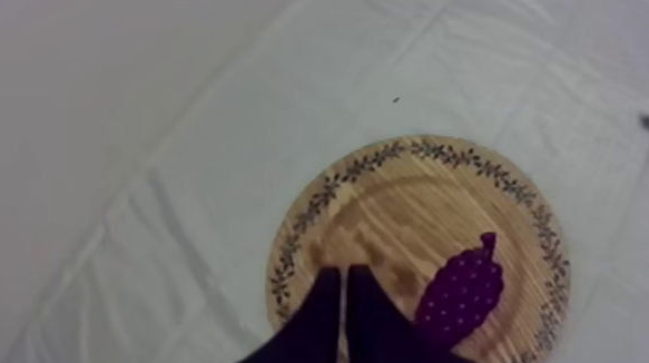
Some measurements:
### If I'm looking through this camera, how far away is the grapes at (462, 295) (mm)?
approximately 397 mm

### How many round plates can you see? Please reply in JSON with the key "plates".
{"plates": 1}

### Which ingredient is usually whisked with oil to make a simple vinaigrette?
Vinegar

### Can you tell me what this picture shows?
A bumpy, grape-like object rests on a round wooden plate with a leafy border, set on a pale sheet, with dark gripper fingers at the bottom edge.

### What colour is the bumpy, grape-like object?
Purple

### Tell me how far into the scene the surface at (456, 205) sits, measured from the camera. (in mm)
approximately 468 mm

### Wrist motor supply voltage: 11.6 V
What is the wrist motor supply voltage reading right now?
The wrist motor supply voltage is 11.6 V.

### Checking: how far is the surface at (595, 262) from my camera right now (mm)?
approximately 392 mm

